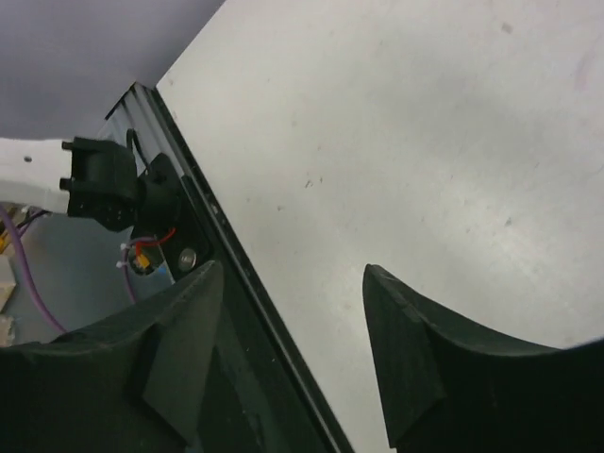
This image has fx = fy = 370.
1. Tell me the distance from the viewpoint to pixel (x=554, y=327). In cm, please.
26.6 cm
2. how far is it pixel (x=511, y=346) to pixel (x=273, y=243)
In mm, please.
356 mm
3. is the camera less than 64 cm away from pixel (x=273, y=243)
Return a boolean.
true
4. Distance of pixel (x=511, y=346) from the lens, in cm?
6.7 cm
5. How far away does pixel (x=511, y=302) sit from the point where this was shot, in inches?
11.1 in
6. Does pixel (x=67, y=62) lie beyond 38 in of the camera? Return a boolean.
false
